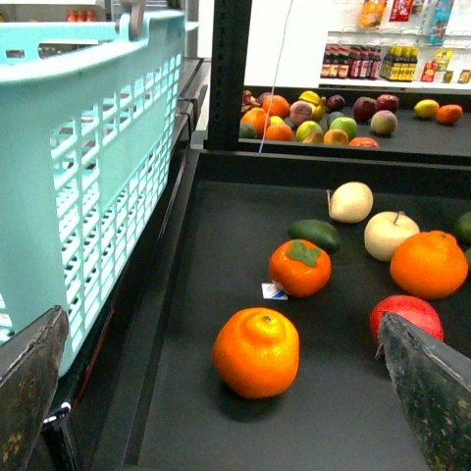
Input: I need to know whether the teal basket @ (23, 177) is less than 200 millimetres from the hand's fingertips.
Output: yes
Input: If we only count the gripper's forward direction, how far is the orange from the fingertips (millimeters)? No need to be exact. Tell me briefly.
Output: Estimated 216 millimetres.
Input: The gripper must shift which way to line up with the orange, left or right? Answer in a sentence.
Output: Pretty sure it's right.
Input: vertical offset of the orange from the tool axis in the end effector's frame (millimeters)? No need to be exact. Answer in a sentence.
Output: Shift 235 millimetres down to line up.
